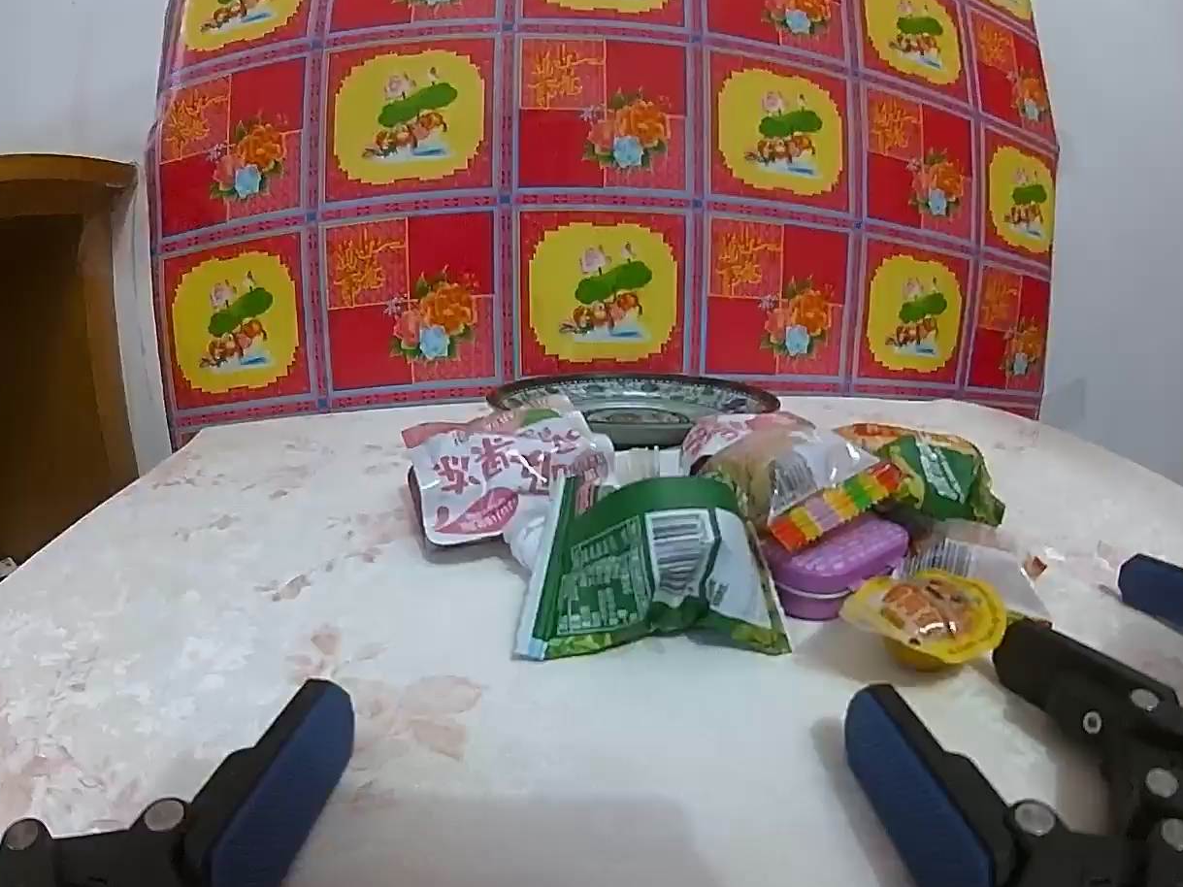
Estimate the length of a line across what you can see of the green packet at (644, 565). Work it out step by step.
Real span ≈ 5.9 cm
Edges: (533, 568), (762, 562)
Apparent span = √((762 - 533)² + (568 - 562)²) = 229 px
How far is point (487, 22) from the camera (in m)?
0.330
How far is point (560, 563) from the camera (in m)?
0.157
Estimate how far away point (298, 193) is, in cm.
36.1
